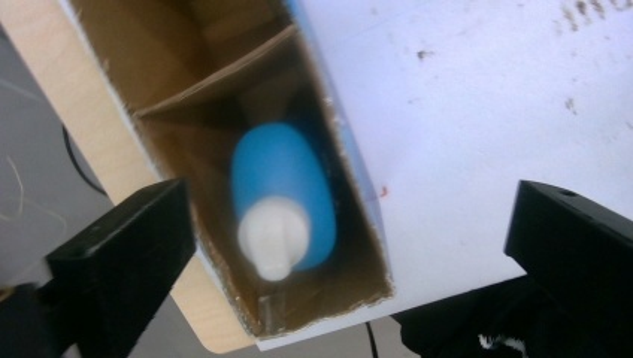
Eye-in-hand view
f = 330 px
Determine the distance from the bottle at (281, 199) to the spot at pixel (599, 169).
32.7cm.

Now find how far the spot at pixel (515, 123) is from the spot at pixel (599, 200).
11.8cm.

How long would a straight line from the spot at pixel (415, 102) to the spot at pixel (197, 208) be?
22.0cm.

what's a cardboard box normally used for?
It's normally used for storing, sorting or carrying things.

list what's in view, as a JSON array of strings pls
["blue bottle with white top", "cardboard box with divider", "white surface with dark specks", "pale wood-coloured board", "dark gripper fingers", "thin black cable", "grey floor"]

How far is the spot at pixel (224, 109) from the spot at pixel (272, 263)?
17.8cm.

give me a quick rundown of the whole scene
The camera looks down at an open cardboard box with a divider, and a blue bottle with a white top sits in one compartment. Next to the box is a white surface with some dark specks, with a pale wood-coloured edge on the other side. Dark gripper fingers show at the left and right of the frame.

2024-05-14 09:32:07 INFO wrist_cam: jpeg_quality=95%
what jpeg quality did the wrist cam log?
The wrist cam logged a jpeg quality of 95%.

